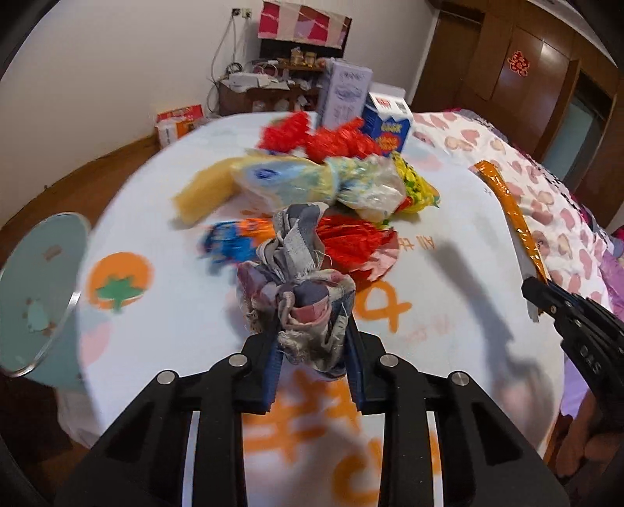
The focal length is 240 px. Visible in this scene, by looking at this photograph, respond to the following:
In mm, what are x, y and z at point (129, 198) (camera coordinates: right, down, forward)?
(-195, -62, 197)

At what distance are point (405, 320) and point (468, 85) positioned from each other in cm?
375.8

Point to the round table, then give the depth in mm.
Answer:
(164, 218), 187 mm

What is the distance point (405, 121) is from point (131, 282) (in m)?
0.39

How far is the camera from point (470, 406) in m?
0.05

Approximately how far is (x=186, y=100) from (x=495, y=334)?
2.13 metres

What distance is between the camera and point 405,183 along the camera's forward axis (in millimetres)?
232

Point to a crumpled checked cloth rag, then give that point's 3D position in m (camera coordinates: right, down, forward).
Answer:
(300,289), at (-0.005, 0.014, 0.103)

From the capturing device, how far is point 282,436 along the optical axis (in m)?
0.10

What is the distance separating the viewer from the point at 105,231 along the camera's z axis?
0.539 feet

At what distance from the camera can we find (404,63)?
8.212 ft

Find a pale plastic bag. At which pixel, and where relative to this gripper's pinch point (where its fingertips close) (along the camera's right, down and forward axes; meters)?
(312, 183), offset (0.000, -0.089, 0.044)

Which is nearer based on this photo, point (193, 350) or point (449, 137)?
point (193, 350)

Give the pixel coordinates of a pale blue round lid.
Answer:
(35,281)

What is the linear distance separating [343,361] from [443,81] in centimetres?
416.9

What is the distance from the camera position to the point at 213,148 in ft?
0.90

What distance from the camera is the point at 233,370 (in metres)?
0.07

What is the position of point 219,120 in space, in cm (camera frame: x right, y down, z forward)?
(-15.5, -22.6, 33.4)

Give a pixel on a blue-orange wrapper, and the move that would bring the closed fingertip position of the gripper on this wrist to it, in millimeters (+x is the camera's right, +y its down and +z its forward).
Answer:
[234, 242], offset (-54, -45, 31)

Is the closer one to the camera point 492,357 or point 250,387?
point 250,387

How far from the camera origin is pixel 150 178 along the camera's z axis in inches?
8.71

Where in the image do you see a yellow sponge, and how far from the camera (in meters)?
[199,195], 0.185 meters
